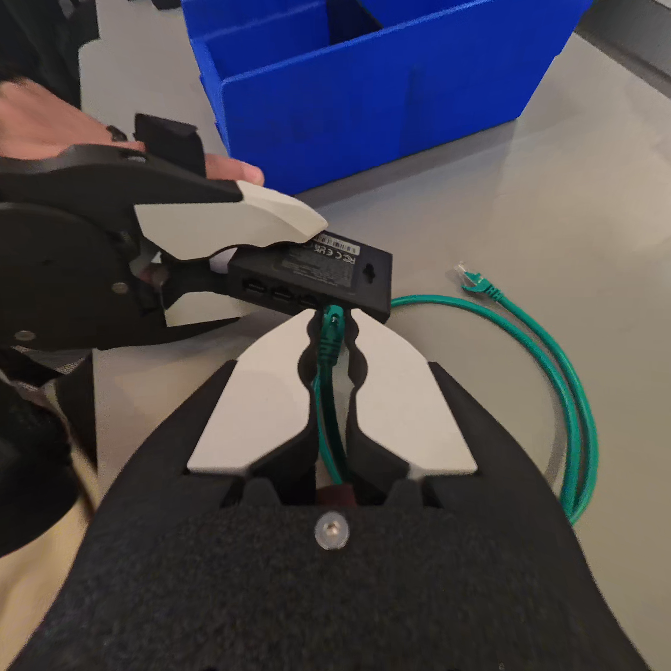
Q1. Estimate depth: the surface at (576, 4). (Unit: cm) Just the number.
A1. 20.1

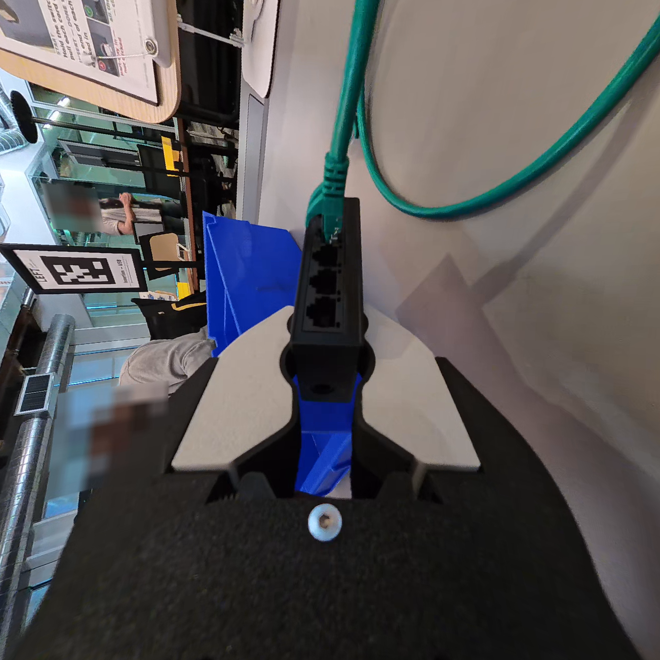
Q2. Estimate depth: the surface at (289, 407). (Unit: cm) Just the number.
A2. 7.6

